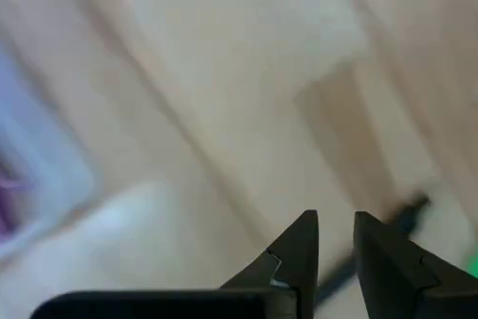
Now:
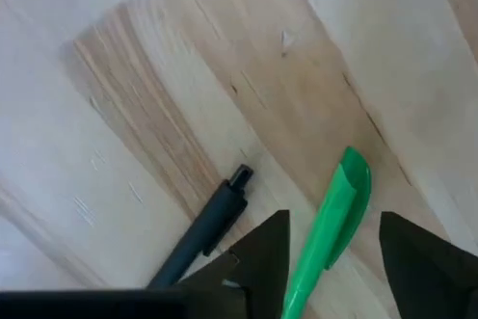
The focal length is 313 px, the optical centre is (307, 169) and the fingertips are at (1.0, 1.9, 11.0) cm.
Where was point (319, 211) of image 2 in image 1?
out of view
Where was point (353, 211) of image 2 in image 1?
out of view
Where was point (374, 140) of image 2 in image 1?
out of view
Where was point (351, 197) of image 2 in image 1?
out of view
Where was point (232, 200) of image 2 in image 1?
[409, 221]
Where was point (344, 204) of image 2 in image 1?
out of view
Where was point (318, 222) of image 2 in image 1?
out of view
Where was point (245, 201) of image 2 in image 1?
[413, 222]
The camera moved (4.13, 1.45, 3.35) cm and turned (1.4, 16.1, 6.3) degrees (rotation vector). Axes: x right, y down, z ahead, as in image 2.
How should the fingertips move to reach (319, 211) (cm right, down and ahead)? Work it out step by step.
In image 1: out of view, so can't triangulate
Depth by eye ≈ 13.8 cm
Right of the camera = (x − centre x) × depth ÷ focal length = (319 − 307) × 13.8 ÷ 313 = 0.5 cm
Down from the camera = (y − centre y) × depth ÷ focal length = (211 − 169) × 13.8 ÷ 313 = 1.9 cm
Offset = (right, down, depth) − fingertips = (0.5, 1.9, 13.8) − (1.0, 1.9, 11.0) = (-0.5, 0.0, 2.8) cm
Between the fingers? no
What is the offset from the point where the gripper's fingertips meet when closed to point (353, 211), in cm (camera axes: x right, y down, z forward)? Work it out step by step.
In image 1: out of view, so can't triangulate
Depth by eye ≈ 13.8 cm
Right of the camera = (x − centre x) × depth ÷ focal length = (353 − 307) × 13.8 ÷ 313 = 2.0 cm
Down from the camera = (y − centre y) × depth ÷ focal length = (211 − 169) × 13.8 ÷ 313 = 1.9 cm
Offset = (right, down, depth) − fingertips = (2.0, 1.9, 13.8) − (1.0, 1.9, 11.0) = (1.0, 0.0, 2.8) cm
Between the fingers? no
